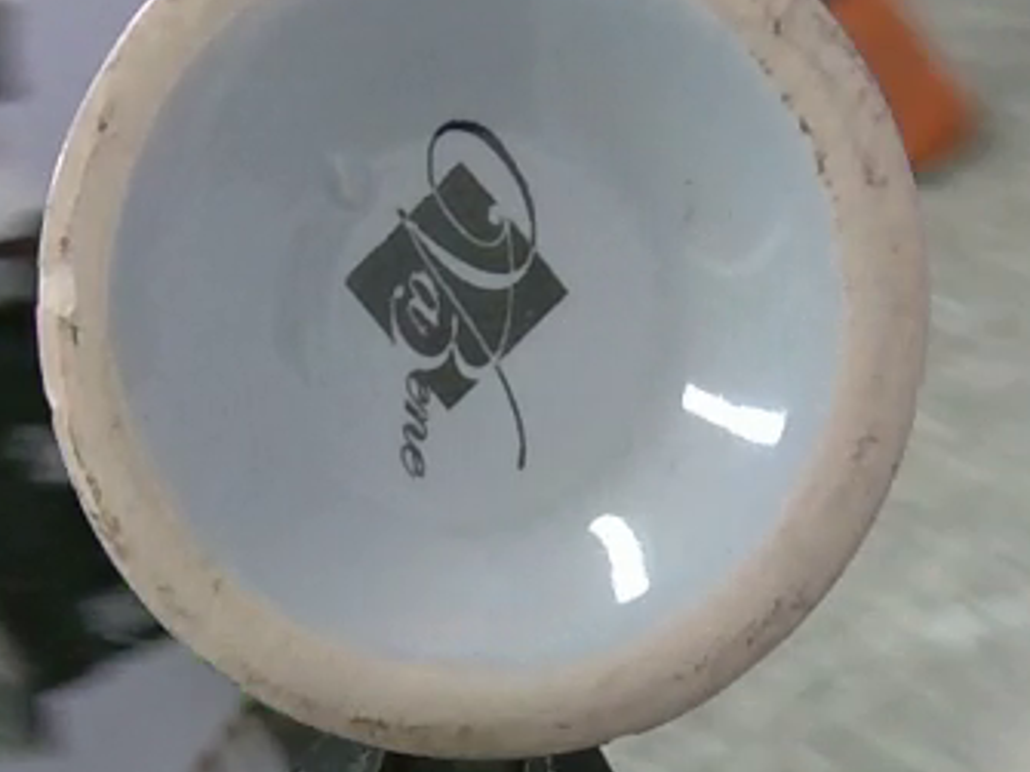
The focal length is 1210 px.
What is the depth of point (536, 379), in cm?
9.0
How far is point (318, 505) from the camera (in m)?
0.092
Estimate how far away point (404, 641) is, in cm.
9.1
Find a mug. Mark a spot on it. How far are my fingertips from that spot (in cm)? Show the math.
Where the fingertips would meet: at (466, 710), depth ~ 14.9 cm
Mug: at (490, 296), depth ~ 8.9 cm
Forward = object depth - fingertip depth = 8.9 - 14.9 = -6.0 cm
Right of the fingertips ~ 0.4 cm
Down from the fingertips ~ -3.8 cm
Total distance = sqrt(forward**2 + right**2 + down**2) = sqrt((-6.0)**2 + 0.4**2 + (-3.8)**2) = 7.1 cm
